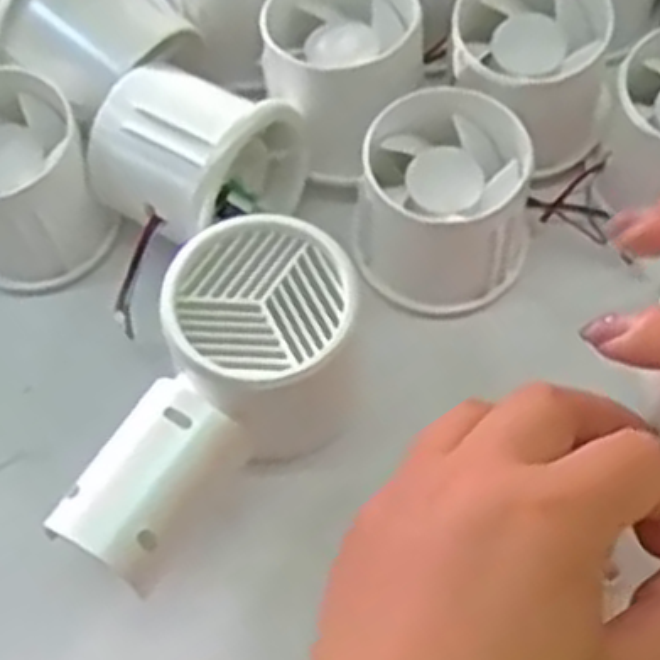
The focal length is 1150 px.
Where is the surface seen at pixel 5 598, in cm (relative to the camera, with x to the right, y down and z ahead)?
(-9.7, 8.0, 34.4)

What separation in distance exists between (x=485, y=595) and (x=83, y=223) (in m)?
0.196

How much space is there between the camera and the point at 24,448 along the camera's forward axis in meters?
0.370

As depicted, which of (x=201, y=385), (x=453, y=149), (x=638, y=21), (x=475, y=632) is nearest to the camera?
(x=475, y=632)

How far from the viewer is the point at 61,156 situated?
0.370m

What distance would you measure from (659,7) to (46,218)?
230 millimetres

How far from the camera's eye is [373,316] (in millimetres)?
382

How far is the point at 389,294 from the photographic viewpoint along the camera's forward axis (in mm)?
384

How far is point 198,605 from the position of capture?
0.343m

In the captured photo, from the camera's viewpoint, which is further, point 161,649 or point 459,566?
point 161,649

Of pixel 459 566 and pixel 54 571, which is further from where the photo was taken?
pixel 54 571

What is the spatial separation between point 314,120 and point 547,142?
8.3 cm

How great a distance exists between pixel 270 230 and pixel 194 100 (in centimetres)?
5.3

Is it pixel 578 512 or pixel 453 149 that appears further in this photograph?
pixel 453 149

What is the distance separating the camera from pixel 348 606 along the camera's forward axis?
27.3 centimetres

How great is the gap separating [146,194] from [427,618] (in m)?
0.173

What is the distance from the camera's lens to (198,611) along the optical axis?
34.3 centimetres

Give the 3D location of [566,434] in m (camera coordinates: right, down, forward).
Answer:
(0.062, 0.028, 0.300)

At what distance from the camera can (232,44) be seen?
0.400 metres

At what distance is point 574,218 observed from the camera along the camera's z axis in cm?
39.1

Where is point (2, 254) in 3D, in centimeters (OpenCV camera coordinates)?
(-10.7, -2.5, 38.1)

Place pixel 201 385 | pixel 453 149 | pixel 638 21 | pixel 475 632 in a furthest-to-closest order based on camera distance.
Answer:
pixel 638 21 > pixel 453 149 > pixel 201 385 > pixel 475 632
